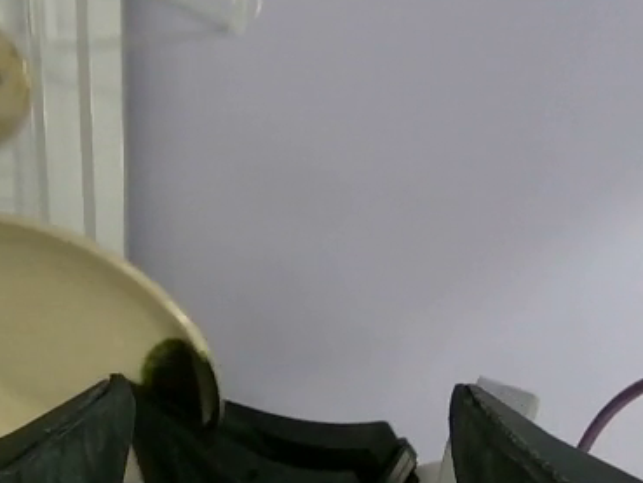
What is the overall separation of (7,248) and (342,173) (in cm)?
52.7

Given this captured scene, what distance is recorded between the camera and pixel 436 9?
71.5cm

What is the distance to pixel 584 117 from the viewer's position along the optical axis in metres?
0.665

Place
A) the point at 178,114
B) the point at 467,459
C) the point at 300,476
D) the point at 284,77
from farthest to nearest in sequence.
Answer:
1. the point at 178,114
2. the point at 284,77
3. the point at 300,476
4. the point at 467,459

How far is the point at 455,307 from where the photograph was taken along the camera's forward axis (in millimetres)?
720

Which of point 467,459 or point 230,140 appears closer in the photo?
point 467,459

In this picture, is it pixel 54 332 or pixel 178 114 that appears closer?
pixel 54 332

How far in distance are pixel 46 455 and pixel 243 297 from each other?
719mm

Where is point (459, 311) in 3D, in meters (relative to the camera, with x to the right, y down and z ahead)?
(0.145, 0.074, 0.718)

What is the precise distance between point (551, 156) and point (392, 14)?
21.9cm

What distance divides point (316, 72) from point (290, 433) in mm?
556

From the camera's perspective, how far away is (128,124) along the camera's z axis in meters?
0.864

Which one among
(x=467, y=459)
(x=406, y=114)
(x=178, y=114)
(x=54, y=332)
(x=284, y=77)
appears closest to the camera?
(x=467, y=459)

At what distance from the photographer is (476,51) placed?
2.300 feet

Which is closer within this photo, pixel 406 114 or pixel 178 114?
pixel 406 114

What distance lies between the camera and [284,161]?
786mm

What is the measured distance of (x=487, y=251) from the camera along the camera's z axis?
704 mm

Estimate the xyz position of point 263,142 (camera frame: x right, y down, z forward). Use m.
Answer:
(-0.066, -0.112, 0.795)

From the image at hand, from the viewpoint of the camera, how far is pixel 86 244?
0.244 meters

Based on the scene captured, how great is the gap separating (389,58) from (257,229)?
23.9 cm

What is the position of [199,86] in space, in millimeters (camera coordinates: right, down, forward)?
(-144, -180, 823)

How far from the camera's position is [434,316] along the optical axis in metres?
0.728

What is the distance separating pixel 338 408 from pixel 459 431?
659mm
